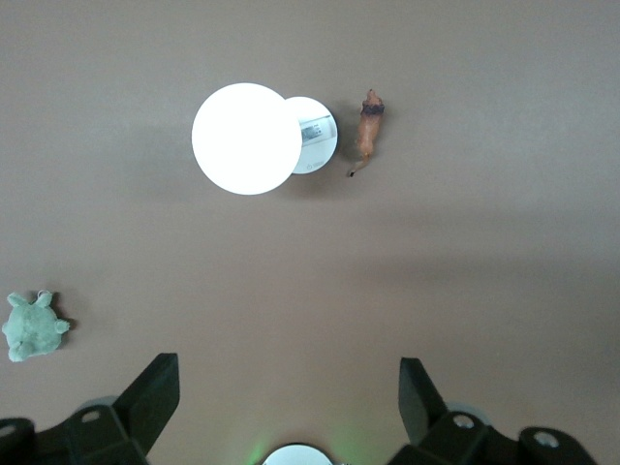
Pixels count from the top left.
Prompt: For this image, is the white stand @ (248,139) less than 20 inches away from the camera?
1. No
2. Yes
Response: 2

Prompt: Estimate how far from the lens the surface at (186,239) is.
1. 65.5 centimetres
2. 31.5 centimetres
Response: 1

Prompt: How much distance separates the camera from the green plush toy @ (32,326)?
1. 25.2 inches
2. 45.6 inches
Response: 1

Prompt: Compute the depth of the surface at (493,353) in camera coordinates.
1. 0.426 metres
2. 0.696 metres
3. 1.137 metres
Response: 2

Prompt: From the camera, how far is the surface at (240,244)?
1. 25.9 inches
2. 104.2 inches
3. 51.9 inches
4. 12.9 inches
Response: 1

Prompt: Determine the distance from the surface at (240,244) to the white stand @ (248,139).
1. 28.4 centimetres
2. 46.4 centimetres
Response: 1

